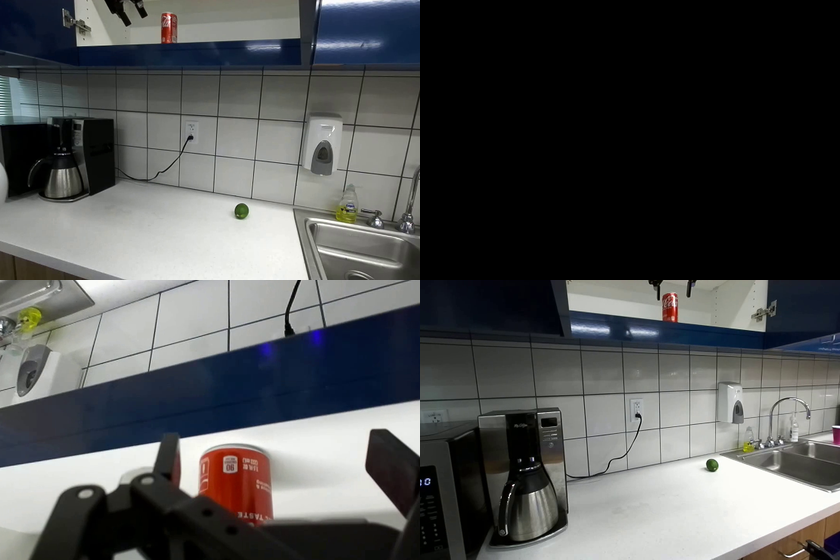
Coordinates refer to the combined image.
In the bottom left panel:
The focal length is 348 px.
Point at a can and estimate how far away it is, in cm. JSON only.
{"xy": [236, 480], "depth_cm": 24.6}
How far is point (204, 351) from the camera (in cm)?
79.0
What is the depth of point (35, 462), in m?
0.316
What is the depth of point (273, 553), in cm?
7.4
